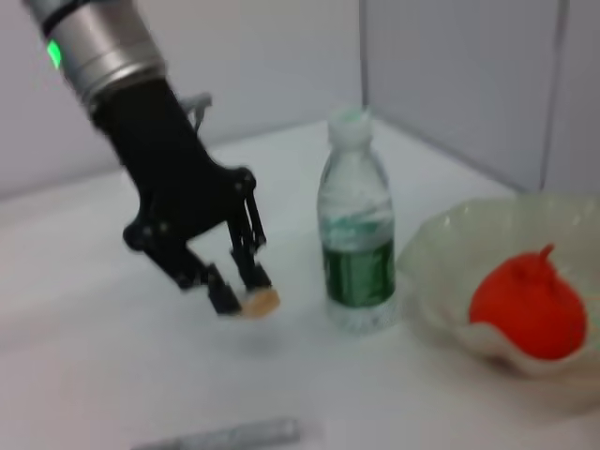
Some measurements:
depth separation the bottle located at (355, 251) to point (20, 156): 36.4 centimeters
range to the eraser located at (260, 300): 41.1 centimeters
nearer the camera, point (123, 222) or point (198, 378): point (198, 378)
